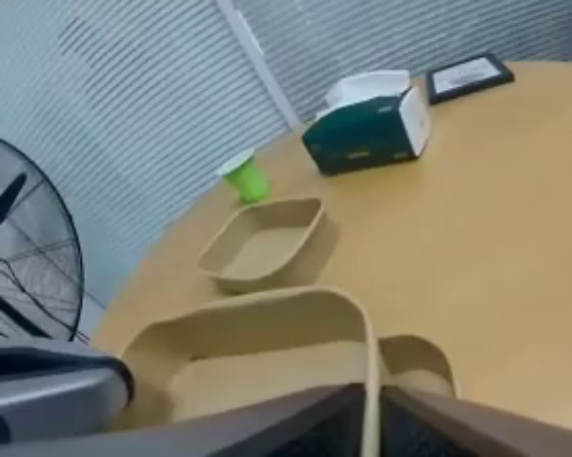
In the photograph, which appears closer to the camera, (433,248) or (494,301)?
(494,301)

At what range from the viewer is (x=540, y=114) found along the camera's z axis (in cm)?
29.1

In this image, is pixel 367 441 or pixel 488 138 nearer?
pixel 367 441

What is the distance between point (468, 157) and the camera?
0.31m

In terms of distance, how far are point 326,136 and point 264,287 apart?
0.754 feet

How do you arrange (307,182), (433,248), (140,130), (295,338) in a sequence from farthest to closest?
(140,130) > (307,182) > (433,248) > (295,338)

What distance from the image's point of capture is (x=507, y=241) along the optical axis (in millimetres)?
202

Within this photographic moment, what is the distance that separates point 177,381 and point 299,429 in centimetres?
13.8

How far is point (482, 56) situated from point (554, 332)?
0.64 m

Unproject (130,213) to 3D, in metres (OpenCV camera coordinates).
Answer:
(-0.526, -0.051, 1.056)

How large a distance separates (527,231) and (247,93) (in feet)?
2.70

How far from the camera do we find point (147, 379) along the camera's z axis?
183 millimetres

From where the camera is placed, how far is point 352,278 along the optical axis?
0.28 m

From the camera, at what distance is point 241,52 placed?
31.60 inches

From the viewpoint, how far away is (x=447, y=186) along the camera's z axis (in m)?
0.29

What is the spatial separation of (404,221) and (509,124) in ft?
0.67

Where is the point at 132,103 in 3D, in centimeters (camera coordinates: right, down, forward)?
(-45.5, -35.1, 87.4)

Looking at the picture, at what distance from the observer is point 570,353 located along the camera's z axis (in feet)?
0.39

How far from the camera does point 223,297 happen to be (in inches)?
15.29

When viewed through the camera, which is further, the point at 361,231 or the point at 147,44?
the point at 147,44

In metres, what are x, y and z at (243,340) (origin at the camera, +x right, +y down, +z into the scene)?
(-0.026, 0.063, 0.175)

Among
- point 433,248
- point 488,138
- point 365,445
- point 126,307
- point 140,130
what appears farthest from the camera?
point 140,130

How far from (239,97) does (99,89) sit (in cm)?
41.7
